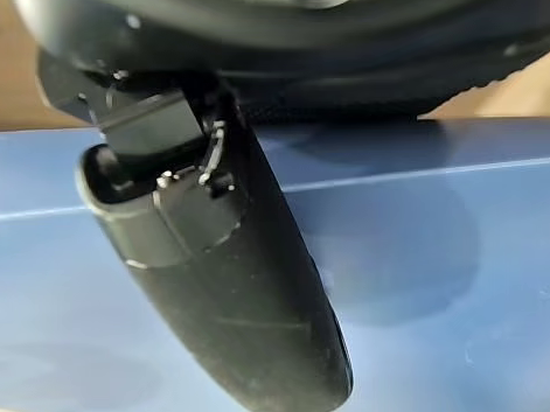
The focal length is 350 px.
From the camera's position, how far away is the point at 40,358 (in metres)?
0.139

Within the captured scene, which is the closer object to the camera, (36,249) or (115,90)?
(115,90)

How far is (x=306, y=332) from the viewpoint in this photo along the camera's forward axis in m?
0.071

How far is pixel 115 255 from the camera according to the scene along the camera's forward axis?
97mm

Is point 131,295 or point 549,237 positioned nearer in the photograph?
point 549,237

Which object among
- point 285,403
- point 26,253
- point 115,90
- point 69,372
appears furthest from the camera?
point 69,372

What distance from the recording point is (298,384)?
0.077 metres

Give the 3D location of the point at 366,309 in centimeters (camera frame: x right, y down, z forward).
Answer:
(2.9, 3.3, 10.7)

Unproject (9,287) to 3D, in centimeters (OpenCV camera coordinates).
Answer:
(-8.0, 2.5, 11.1)

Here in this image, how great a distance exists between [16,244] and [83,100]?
5.9cm

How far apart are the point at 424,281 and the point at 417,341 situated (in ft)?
0.099

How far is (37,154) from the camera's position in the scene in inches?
4.31

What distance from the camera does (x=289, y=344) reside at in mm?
70

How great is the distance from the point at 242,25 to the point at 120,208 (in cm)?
3.2

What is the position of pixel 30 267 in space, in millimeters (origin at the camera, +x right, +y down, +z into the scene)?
(-70, 18, 105)

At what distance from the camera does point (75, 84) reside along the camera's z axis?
0.203ft

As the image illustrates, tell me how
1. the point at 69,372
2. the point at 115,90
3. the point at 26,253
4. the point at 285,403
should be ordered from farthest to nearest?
the point at 69,372 > the point at 26,253 > the point at 285,403 > the point at 115,90

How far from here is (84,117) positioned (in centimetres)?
6.8

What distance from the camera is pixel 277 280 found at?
0.064 m

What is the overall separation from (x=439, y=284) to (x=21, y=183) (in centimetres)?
11.9

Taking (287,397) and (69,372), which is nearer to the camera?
(287,397)

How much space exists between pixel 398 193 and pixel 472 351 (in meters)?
0.075

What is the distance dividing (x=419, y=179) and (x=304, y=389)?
0.055 m
